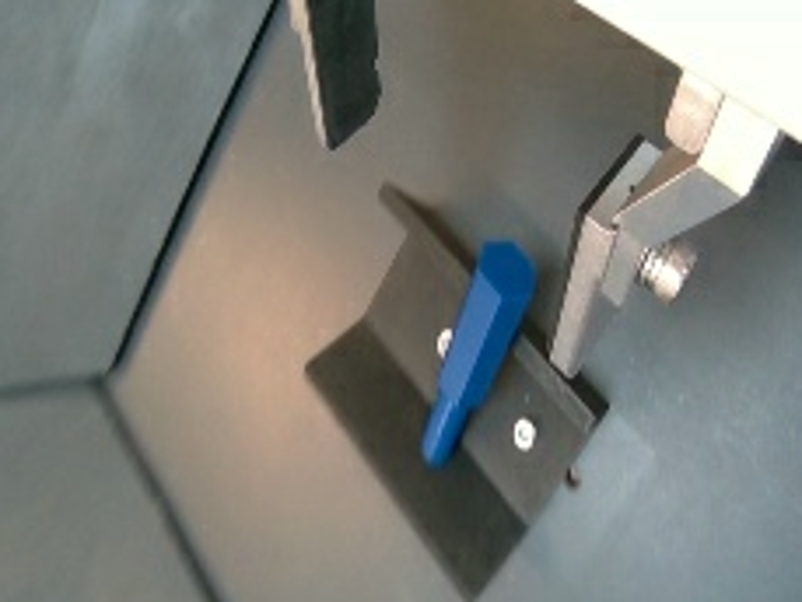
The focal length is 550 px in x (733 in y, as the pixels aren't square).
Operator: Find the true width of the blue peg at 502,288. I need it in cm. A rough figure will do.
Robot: 2 centimeters.
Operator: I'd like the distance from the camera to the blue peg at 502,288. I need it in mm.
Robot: 187 millimeters.
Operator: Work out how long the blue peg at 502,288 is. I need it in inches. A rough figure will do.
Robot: 4 inches.
